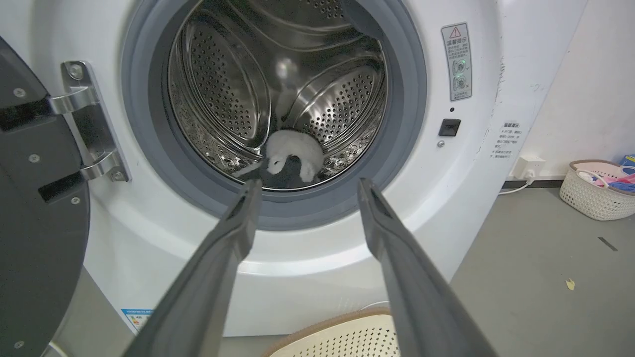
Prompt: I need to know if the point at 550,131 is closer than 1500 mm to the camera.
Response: Yes

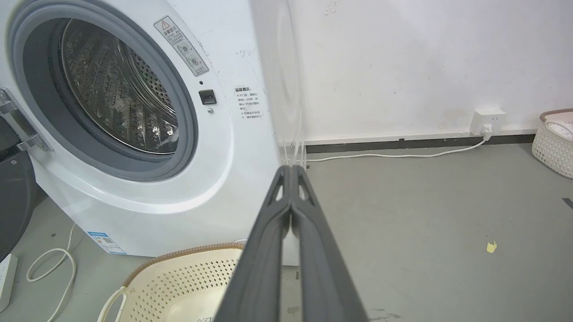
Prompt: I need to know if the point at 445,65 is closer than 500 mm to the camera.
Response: No

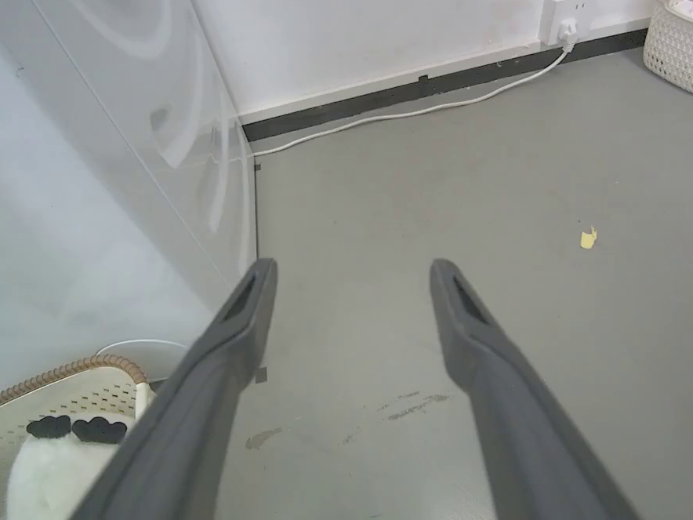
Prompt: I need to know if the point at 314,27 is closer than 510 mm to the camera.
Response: No

